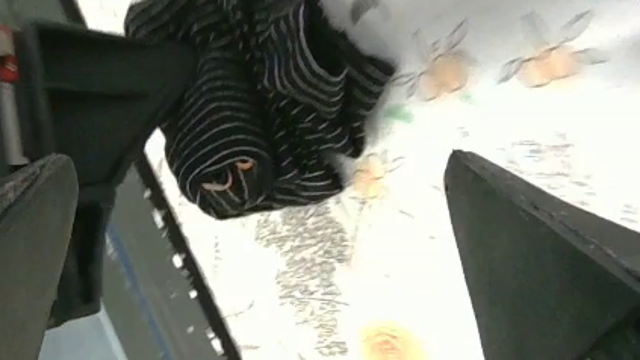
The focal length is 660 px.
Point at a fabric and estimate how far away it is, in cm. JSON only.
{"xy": [282, 97], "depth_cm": 25.0}
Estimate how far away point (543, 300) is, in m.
0.10
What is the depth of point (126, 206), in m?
0.40
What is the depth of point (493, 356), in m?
0.12
